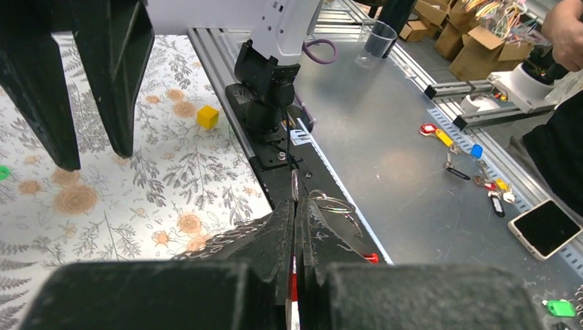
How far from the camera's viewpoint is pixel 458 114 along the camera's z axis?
783mm

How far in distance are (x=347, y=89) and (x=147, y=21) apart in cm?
59.2

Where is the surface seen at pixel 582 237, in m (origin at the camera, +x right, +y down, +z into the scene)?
(0.573, 0.142, 0.608)

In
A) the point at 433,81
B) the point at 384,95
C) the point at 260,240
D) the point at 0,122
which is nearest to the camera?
the point at 260,240

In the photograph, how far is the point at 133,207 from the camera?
0.426m

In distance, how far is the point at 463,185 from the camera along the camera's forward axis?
61.8cm

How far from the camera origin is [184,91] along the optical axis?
591 millimetres

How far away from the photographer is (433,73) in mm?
2715

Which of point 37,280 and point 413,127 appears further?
point 413,127

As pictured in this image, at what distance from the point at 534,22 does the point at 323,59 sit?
9.466 ft

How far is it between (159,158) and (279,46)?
239 millimetres

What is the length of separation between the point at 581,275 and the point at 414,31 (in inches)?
114.67

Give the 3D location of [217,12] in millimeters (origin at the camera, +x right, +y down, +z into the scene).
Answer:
(-166, -341, 725)

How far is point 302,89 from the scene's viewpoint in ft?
2.234

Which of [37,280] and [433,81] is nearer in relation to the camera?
[37,280]

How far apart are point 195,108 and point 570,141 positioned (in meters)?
0.891

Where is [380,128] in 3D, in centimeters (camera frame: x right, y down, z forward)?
(18.4, -7.7, 66.4)

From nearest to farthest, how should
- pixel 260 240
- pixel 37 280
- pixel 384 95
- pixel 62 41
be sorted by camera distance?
pixel 260 240
pixel 37 280
pixel 62 41
pixel 384 95

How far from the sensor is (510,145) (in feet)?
2.799

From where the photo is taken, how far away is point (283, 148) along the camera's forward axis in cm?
54.5

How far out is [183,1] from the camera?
2.216ft

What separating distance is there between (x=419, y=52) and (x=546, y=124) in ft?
7.566

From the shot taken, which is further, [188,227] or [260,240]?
[188,227]
